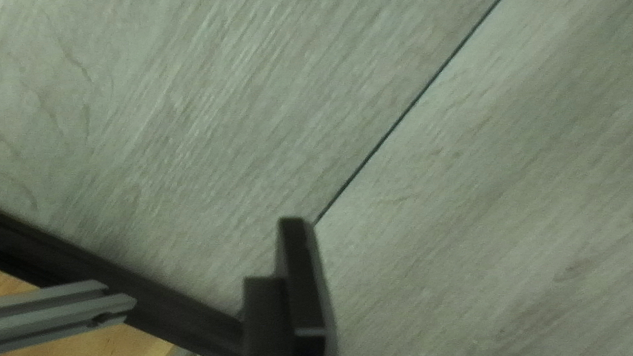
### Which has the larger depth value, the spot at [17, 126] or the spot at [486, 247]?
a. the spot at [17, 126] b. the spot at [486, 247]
b. the spot at [486, 247]

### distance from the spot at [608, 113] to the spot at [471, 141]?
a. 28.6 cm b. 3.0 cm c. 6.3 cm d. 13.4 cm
c. 6.3 cm

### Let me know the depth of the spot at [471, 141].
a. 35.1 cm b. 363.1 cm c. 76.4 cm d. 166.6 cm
a. 35.1 cm

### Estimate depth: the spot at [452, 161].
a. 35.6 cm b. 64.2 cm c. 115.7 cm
a. 35.6 cm

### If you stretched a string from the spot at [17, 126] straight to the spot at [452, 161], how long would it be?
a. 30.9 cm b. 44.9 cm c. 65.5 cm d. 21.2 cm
d. 21.2 cm

